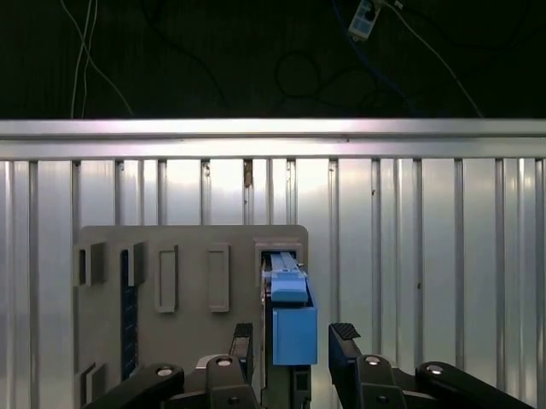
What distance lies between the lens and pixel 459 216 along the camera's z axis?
0.319 meters

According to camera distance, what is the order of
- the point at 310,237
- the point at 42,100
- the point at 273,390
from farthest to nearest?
the point at 42,100 > the point at 310,237 > the point at 273,390

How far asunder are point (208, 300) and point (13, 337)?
188mm

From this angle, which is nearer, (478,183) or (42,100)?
(478,183)

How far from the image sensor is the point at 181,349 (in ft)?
0.996

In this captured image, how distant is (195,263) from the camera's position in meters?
0.304

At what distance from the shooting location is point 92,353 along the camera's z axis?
304 mm

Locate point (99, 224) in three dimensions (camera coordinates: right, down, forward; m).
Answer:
(-0.159, 0.015, 0.312)

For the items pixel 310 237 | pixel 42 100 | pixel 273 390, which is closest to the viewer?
pixel 273 390

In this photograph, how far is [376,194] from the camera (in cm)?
32.1

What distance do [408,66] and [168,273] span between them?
3.774ft

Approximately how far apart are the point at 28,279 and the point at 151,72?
99.7 centimetres

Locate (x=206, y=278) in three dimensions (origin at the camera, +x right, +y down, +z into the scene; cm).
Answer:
(-5.7, 6.3, 30.4)

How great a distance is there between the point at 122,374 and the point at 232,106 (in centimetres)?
98.6

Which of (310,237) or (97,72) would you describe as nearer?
(310,237)

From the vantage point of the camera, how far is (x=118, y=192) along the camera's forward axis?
0.316 meters

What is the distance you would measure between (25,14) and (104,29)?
275 mm

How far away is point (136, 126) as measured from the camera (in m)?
0.313

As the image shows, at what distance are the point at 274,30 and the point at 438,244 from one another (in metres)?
1.047

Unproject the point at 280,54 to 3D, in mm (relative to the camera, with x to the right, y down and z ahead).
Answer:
(31, -518, 1138)

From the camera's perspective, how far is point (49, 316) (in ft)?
1.018

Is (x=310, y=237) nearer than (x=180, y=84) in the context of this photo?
Yes

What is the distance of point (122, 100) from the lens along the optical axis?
3.730 feet
